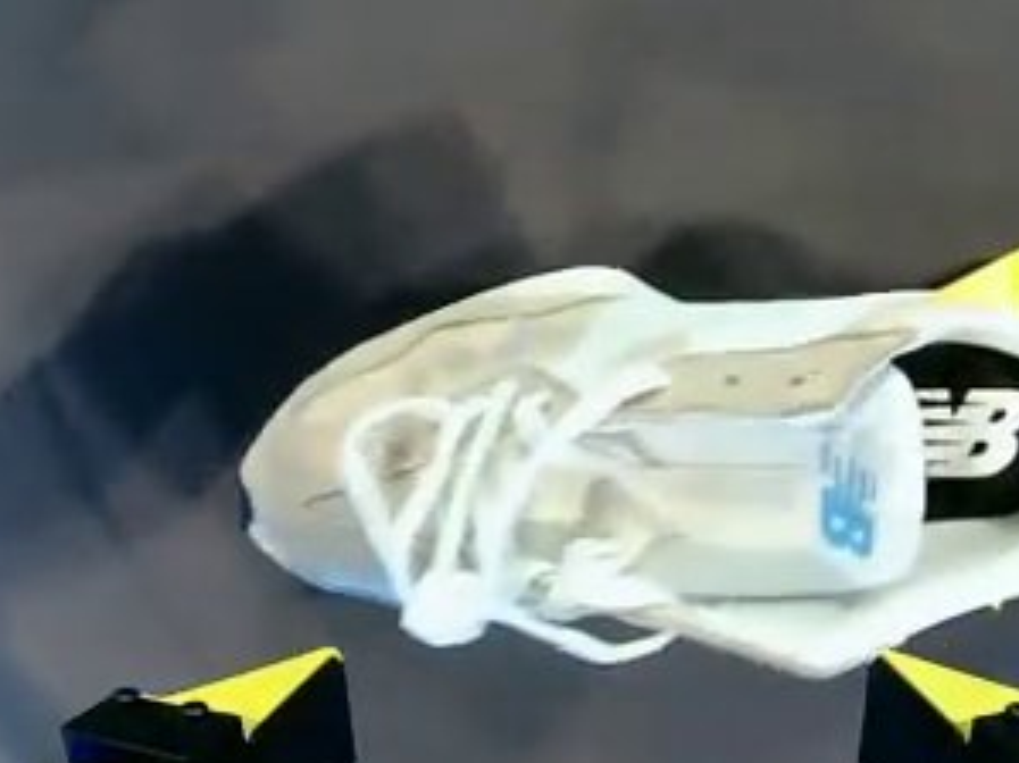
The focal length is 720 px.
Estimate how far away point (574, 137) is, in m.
0.252
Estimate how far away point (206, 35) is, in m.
0.252
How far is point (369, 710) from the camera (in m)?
0.279
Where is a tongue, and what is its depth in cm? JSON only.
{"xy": [741, 509], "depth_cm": 16.5}
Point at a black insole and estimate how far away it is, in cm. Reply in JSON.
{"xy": [1007, 424], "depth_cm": 21.3}
